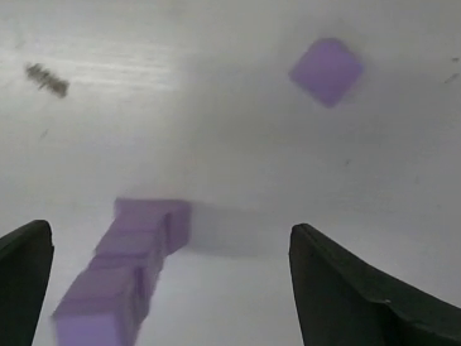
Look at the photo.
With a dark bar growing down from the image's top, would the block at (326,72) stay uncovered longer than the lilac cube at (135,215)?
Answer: no
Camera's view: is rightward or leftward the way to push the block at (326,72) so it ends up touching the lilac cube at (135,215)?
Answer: leftward
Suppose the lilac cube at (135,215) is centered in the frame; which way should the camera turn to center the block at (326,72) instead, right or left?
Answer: right
